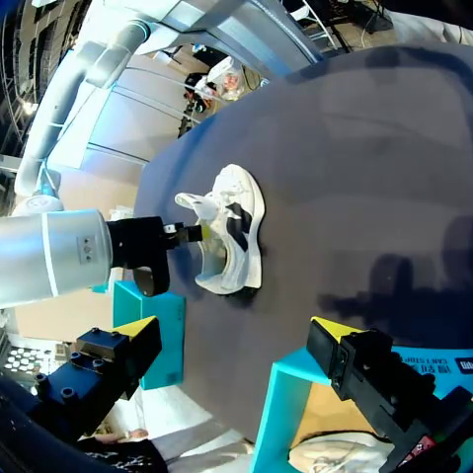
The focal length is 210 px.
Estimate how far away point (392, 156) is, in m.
0.254
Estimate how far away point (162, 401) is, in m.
2.039
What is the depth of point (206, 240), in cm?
41.2
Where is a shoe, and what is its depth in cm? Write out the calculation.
Location: (231, 211)
Endpoints: (214, 182), (241, 288)
Size in the image = √((241 − 214)² + (288 − 182)²) = 109 px
Actual size ≈ 22.0 cm
Distance = focal length × actual size ÷ size in the image = 210 × 22.0 ÷ 109 = 42.4 cm
